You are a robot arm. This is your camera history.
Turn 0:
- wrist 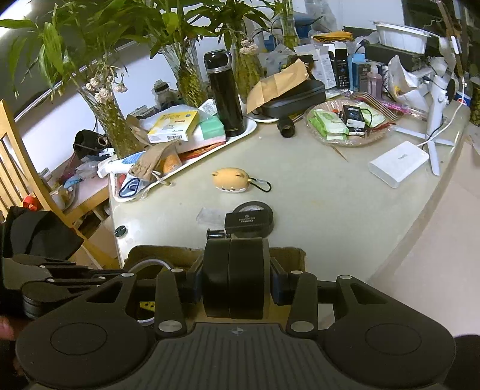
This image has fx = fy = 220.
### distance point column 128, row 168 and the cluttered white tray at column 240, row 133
About 0.32 m

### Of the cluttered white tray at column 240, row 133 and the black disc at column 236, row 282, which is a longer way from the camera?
The cluttered white tray

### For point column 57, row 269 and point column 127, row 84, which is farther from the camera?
Point column 127, row 84

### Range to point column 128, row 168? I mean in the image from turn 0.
About 0.55 m

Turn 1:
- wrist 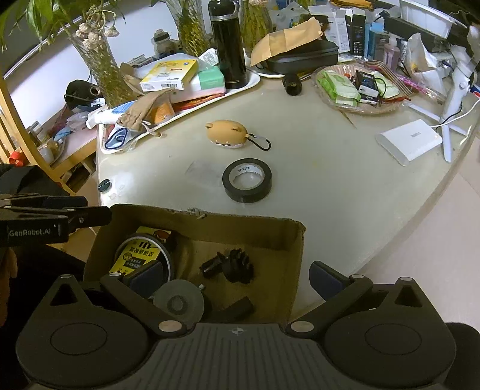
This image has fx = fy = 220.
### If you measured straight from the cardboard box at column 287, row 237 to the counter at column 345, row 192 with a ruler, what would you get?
About 0.14 m

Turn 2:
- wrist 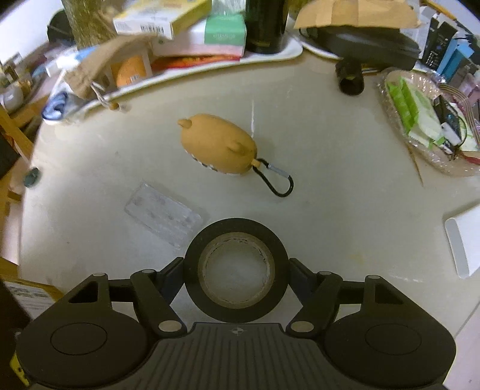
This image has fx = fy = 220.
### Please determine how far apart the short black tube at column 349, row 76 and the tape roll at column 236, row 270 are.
About 0.28 m

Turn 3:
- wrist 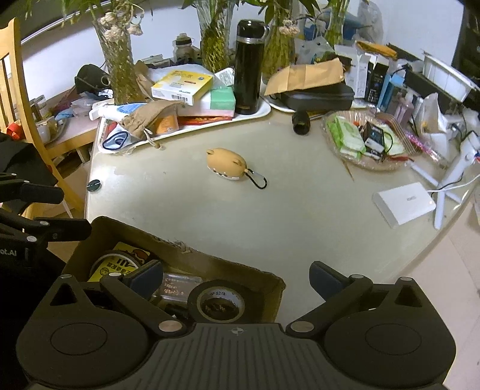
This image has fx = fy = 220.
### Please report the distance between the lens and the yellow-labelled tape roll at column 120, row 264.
About 0.24 m

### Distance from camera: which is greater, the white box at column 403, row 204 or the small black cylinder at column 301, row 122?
The small black cylinder

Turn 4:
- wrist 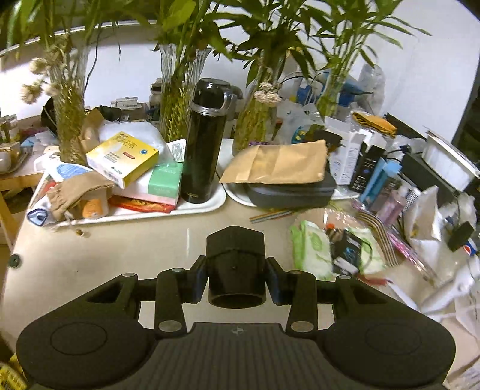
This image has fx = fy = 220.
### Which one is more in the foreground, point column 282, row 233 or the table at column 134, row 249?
The table at column 134, row 249

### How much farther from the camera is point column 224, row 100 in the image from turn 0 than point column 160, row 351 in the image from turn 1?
0.48 m

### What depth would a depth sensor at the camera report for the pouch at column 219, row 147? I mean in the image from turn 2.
About 0.16 m

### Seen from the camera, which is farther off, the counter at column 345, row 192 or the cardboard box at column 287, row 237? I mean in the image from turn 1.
The counter

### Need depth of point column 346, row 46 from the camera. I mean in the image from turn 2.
About 0.25 m

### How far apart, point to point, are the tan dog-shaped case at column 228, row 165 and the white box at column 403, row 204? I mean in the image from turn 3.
About 0.33 m

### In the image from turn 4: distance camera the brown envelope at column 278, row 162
About 0.42 m

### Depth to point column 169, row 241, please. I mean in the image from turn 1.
About 0.27 m

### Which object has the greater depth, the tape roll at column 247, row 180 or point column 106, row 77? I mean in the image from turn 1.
Point column 106, row 77

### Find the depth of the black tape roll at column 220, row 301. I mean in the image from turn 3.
About 0.24 m

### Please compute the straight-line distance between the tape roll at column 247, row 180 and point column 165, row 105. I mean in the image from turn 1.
About 0.25 m

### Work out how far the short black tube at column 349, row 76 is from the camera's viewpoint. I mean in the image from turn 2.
About 0.24 m

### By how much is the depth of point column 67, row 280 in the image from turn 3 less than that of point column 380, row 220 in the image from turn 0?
0.25 m

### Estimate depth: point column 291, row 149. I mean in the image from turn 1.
About 0.37 m

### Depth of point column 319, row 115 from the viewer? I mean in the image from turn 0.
About 0.48 m

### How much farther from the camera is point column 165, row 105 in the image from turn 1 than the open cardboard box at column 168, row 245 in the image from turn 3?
0.19 m

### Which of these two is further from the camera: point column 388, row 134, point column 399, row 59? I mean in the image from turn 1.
Point column 399, row 59

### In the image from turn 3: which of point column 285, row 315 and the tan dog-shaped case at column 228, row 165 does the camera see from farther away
The tan dog-shaped case at column 228, row 165

